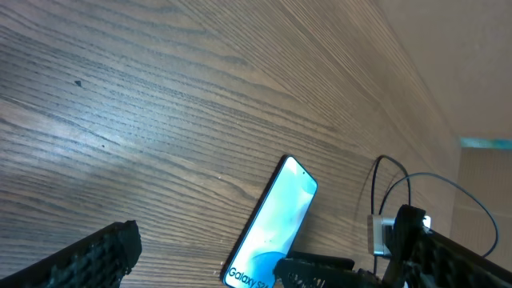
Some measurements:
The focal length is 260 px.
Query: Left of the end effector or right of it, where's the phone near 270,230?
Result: Pretty sure it's right.
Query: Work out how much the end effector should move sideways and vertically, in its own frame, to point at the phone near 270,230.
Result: It's 1.7 centimeters to the right and 14.5 centimeters down.
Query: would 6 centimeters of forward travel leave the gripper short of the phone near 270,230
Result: Yes.
